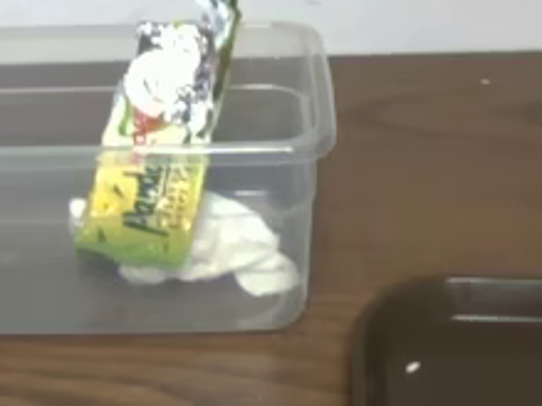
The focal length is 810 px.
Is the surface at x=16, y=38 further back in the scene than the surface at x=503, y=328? Yes.
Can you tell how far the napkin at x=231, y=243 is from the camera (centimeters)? 32.6
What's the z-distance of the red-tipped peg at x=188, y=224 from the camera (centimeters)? Not in frame.
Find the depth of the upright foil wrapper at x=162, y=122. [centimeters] 37.8
